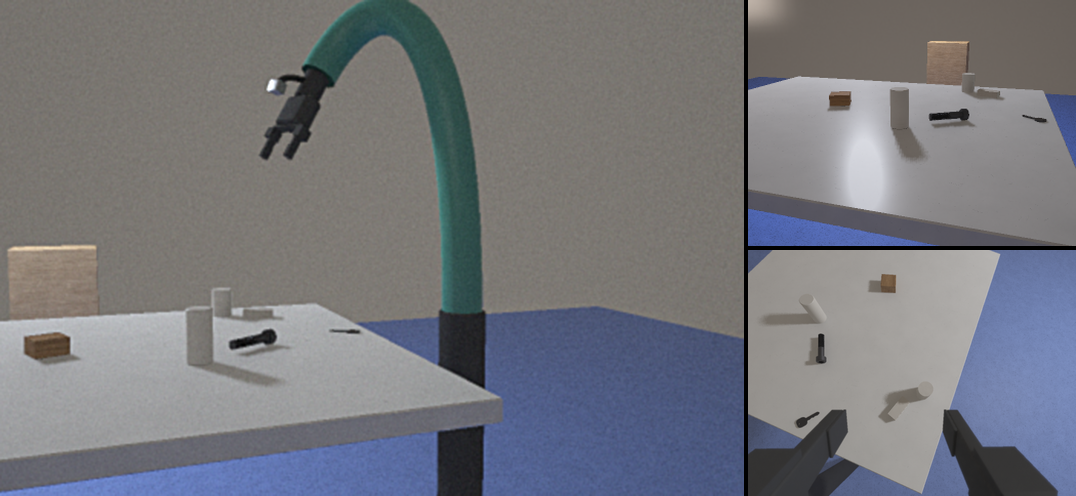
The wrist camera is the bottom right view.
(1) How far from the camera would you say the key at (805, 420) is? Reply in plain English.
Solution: In camera coordinates, the key at (805, 420) has a depth of 39.6 centimeters.
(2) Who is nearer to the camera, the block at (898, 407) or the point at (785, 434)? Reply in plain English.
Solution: Looking at the block at (898, 407) and the point at (785, 434), the camera sits closer to the block at (898, 407).
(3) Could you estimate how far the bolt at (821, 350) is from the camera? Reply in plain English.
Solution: The depth of the bolt at (821, 350) is 44.0 centimeters.
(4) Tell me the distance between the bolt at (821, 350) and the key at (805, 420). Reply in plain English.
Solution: A string stretched from the bolt at (821, 350) to the key at (805, 420) would measure 18.4 centimeters.
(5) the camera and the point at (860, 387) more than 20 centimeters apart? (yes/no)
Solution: yes
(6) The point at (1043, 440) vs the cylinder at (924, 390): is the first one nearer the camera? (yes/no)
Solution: no
